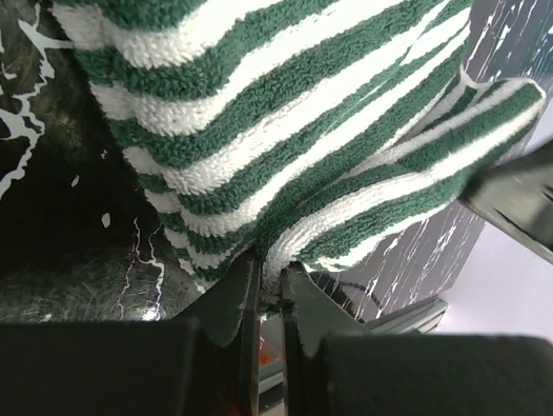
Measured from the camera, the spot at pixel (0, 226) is 9 centimeters away.
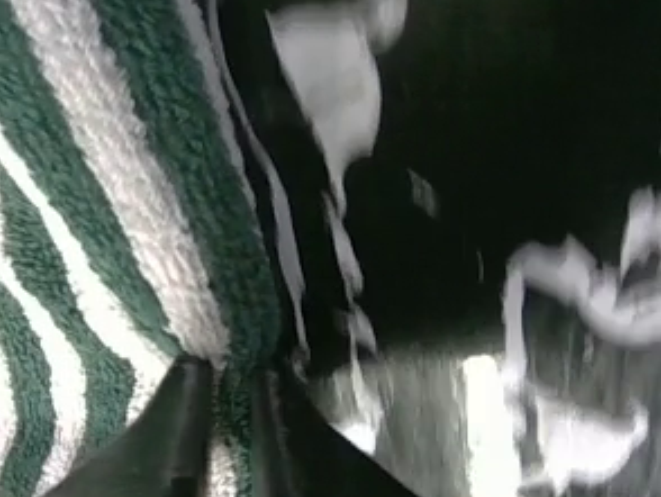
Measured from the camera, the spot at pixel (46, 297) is 15 centimeters away.
